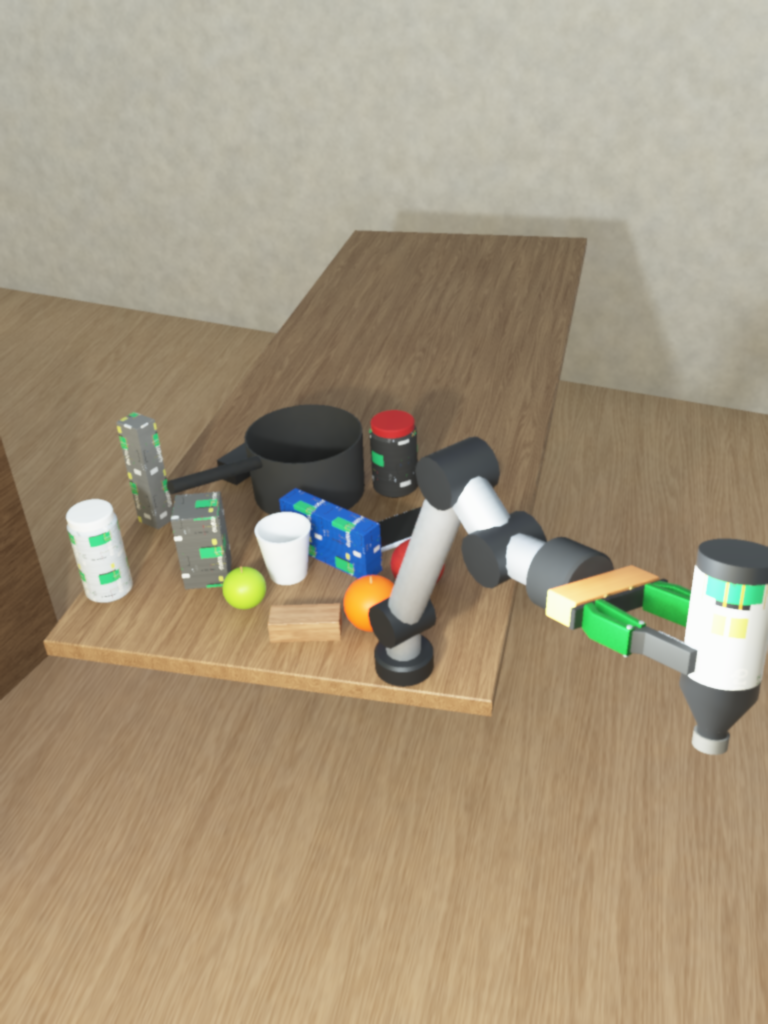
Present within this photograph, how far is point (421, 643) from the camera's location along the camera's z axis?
1357mm

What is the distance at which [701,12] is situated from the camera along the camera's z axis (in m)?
3.035

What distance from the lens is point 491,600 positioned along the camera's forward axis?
4.852 feet

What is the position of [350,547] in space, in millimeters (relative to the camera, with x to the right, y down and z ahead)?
(-51, 54, 1510)

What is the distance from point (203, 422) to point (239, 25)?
4.861ft

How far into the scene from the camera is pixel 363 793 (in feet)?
7.535

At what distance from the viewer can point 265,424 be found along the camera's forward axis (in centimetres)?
174.8

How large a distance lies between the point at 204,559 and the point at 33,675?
1.398 meters

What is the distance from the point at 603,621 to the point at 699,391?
303.9 centimetres

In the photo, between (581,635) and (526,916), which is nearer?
(526,916)

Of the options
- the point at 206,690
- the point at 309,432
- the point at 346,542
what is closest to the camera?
the point at 346,542

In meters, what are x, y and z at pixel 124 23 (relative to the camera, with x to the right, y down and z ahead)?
(-1.021, -1.921, 3.923)

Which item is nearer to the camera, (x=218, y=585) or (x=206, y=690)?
(x=218, y=585)

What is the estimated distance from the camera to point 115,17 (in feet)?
12.883

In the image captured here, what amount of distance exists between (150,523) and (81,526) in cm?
24.5

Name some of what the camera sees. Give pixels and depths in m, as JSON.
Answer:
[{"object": "pot", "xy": [296, 445], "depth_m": 1.804}, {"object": "box", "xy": [145, 469], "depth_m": 1.603}]

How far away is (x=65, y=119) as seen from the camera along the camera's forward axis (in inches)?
169.26

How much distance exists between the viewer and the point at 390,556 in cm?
157.9
